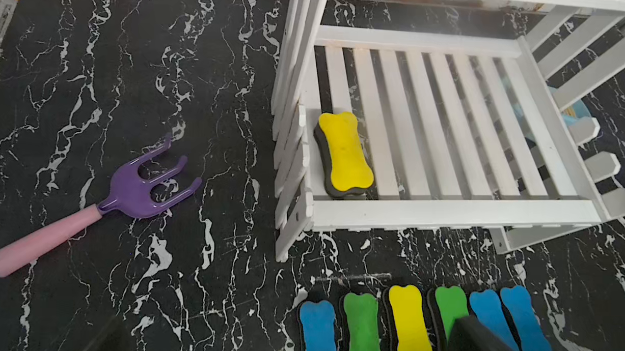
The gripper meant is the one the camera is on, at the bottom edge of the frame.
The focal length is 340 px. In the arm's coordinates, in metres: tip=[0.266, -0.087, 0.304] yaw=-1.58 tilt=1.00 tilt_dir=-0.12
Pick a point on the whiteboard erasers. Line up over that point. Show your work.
Whiteboard erasers: pixel (410, 325)
Spot straight below the gripper: (241, 346)
Gap right in the picture ≈ 0.176 m
Gap up in the picture ≈ 0.018 m
Picture right, in the arm's axes = (cos(yaw), sin(yaw)) = (cos(-1.58), sin(-1.58)) = (-0.009, -1.000)
Picture up, in the arm's axes = (-sin(yaw), cos(yaw)) = (1.000, -0.009)
Move = gap right · picture right + gap up · picture up = 0.176 · (-0.009, -1.000) + 0.018 · (1.000, -0.009) = (0.016, -0.176) m
Goal = tip + move = (0.266, -0.087) + (0.016, -0.176) = (0.282, -0.263) m
Length of the move = √(0.016² + (-0.176)²) = 0.177 m
Lined up before the move (within 0.02 m)? 0.177 ≥ 0.02, so no
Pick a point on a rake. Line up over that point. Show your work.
Rake: pixel (129, 195)
Spot straight below the gripper: (241, 346)
Gap right in the picture ≈ -0.136 m
Gap up in the picture ≈ 0.141 m
Picture right, in the arm's axes = (cos(yaw), sin(yaw)) = (cos(-1.58), sin(-1.58)) = (-0.009, -1.000)
Picture up, in the arm's axes = (-sin(yaw), cos(yaw)) = (1.000, -0.009)
Move = gap right · picture right + gap up · picture up = -0.136 · (-0.009, -1.000) + 0.141 · (1.000, -0.009) = (0.142, 0.135) m
Goal = tip + move = (0.266, -0.087) + (0.142, 0.135) = (0.408, 0.048) m
Length of the move = √(0.142² + 0.135²) = 0.196 m
Lined up before the move (within 0.02 m)? 0.196 ≥ 0.02, so no
